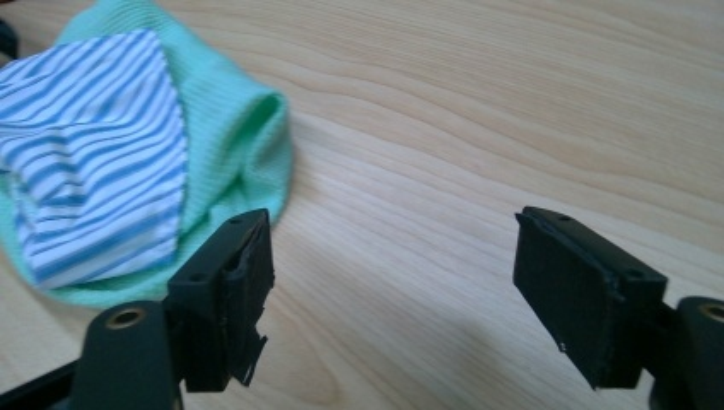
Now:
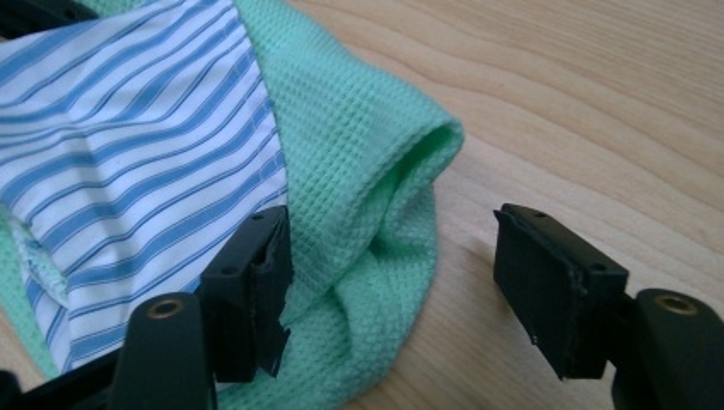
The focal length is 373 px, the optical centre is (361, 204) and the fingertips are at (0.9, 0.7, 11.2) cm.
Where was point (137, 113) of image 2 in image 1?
[100, 118]
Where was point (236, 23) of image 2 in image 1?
[157, 49]
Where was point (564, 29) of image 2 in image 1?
[405, 51]
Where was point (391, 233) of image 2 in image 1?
[249, 173]
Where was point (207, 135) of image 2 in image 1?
[142, 126]
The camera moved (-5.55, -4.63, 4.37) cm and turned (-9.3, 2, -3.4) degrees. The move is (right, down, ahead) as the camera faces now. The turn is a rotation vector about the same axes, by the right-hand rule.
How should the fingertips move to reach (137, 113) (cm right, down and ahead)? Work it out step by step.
Same point in image 1: (100, 118)
Lens distortion: small
Without the rotation = (100, 118) rotated by (9.3, -2, 3.4) degrees = (72, 30)
Parallax in y = 30 − 113 = -83 px
Pixels from centre = 30 − 204 = -174 px
Depth = (focal length × move down − pixels from centre × move ahead) / parallax = (373 × (-4.63) − (-174) × 4.37) / (-83) = (-1726.99 − (-760.38)) / (-83) = -966.61 / (-83) = 11.6 cm
Right of the camera = (x − centre x) × depth / focal length = (137 − 361) × 11.6 / 373 = -7.0 cm
Down from the camera = (y − centre y) × depth / focal length = (113 − 204) × 11.6 / 373 = -2.8 cm
Offset = (right, down, depth) − fingertips = (-7.0, -2.8, 11.6) − (0.9, 0.7, 11.2) = (-7.9, -3.5, 0.4) cm
Is that point where the fingertips would close? no
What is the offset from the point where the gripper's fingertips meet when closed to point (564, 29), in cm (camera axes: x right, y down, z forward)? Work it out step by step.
Same point in image 1: (405, 51)
Lens distortion: small
Without the rotation = (405, 51) rotated by (9.3, -2, 3.4) degrees = (407, -22)
Parallax in x = 407 − 564 = -157 px
Pixels from centre = 407 − 361 = 46 px
Depth = (focal length × move right − pixels from centre × move ahead) / parallax = (373 × (-5.55) − 46 × 4.37) / (-157) = (-2070.15 − 201.02) / (-157) = -2271.17 / (-157) = 14.5 cm
Right of the camera = (x − centre x) × depth / focal length = (564 − 361) × 14.5 / 373 = 7.9 cm
Down from the camera = (y − centre y) × depth / focal length = (29 − 204) × 14.5 / 373 = -6.8 cm
Offset = (right, down, depth) − fingertips = (7.9, -6.8, 14.5) − (0.9, 0.7, 11.2) = (7.0, -7.5, 3.3) cm
Is that point where the fingertips would close? no
